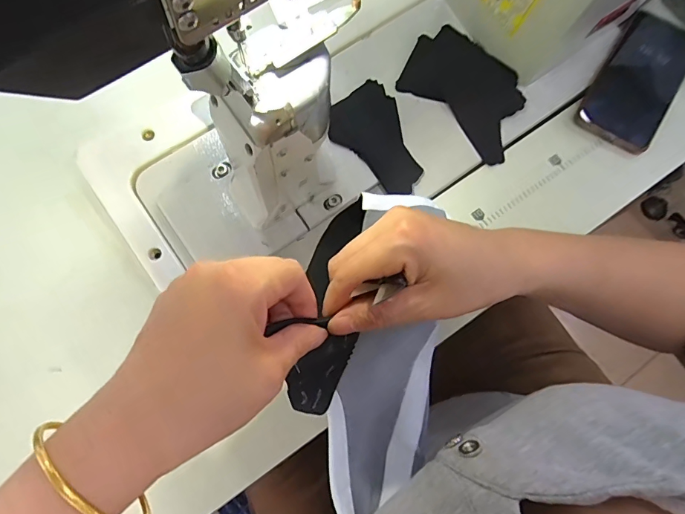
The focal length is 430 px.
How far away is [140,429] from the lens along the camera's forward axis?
0.553 ft

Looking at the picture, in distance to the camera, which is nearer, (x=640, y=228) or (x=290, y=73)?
(x=290, y=73)

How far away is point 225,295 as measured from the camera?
0.195 meters

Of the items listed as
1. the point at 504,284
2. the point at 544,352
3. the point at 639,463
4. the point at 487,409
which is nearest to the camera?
the point at 639,463

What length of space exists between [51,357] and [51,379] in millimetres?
19

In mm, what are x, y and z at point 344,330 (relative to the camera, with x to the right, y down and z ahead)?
(1, 44, 257)

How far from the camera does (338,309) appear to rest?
0.258 m

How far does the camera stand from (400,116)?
428mm

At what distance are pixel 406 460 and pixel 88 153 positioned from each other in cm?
39.1

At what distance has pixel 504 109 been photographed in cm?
43.2

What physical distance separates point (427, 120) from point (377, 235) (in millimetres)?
224

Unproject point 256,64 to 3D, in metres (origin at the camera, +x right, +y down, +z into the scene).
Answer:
(-0.048, -0.107, 0.239)

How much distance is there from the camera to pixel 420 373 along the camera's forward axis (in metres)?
0.331

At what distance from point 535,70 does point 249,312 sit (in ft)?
1.212

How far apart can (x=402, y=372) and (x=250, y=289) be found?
0.545ft

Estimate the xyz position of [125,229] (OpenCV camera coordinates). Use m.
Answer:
(-0.202, -0.025, 0.399)

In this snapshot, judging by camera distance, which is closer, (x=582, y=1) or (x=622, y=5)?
(x=582, y=1)

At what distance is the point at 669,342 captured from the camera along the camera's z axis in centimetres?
32.3

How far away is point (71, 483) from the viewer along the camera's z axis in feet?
0.523

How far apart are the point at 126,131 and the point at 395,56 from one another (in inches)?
10.85

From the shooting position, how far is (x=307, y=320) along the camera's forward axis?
0.254m

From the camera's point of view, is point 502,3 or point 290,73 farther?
point 502,3

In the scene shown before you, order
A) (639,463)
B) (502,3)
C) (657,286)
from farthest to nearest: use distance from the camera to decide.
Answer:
(502,3) > (657,286) > (639,463)
